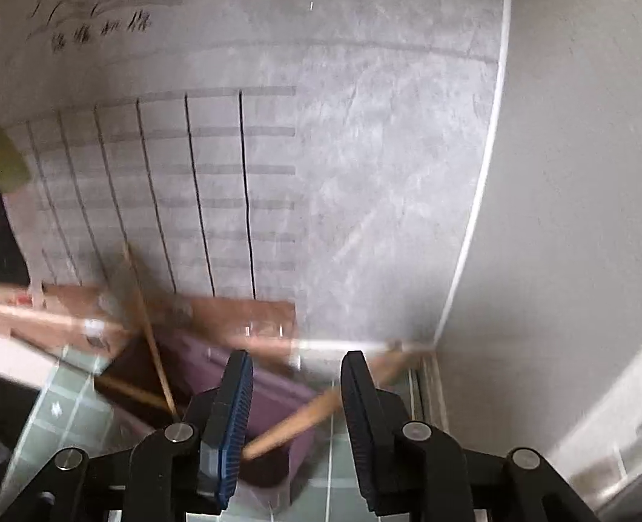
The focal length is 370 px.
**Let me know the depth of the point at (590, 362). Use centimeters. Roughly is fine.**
13

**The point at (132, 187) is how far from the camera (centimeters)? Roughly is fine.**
28

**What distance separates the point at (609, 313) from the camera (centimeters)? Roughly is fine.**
12

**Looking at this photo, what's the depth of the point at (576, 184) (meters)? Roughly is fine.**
0.15

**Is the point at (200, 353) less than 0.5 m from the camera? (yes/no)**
Yes

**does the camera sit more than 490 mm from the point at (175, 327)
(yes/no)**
No

